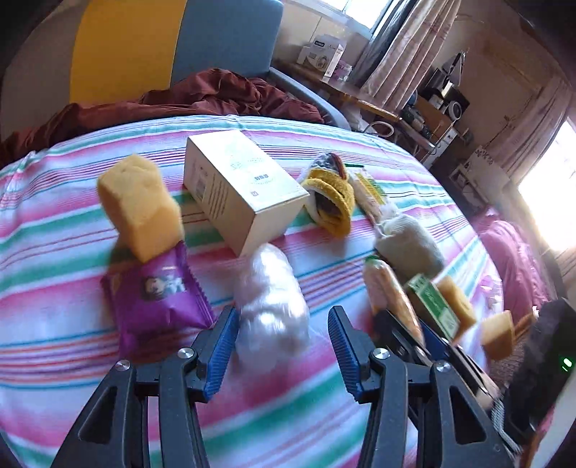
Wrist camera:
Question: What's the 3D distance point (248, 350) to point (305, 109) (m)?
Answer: The vector from point (248, 350) to point (305, 109) has a length of 0.562 metres.

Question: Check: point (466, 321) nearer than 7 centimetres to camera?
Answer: no

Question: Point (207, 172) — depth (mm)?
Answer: The depth of point (207, 172) is 146 millimetres.

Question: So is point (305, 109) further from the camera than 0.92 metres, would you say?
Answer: no

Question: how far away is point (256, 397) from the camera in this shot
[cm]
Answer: The depth of point (256, 397) is 10.9 centimetres.

